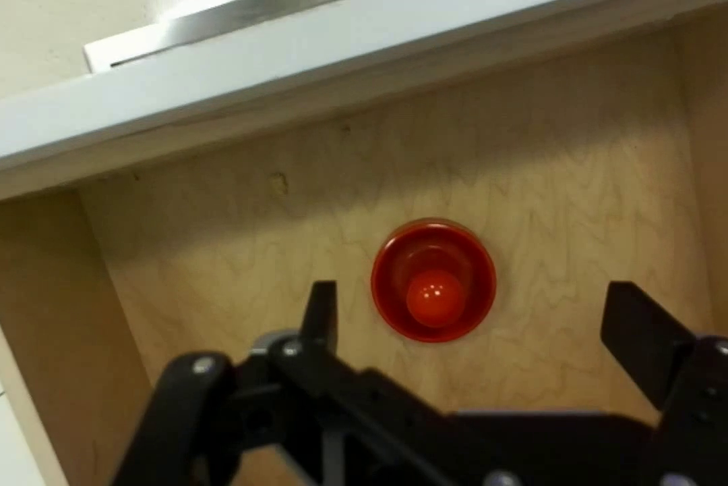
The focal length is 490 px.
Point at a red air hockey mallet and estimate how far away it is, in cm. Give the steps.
Pixel: (435, 297)
Edge pixels: (371, 280), (495, 280)
Apparent size = 495 - 371 = 124 px
Real size ~ 7.5 cm
Depth = focal length * real size / apparent size = 490 * 7.5 / 124 = 29.6 cm
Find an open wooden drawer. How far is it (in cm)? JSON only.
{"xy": [561, 236], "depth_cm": 30.7}
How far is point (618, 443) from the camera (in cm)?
8.8
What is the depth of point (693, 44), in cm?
26.6
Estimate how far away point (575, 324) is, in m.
0.319
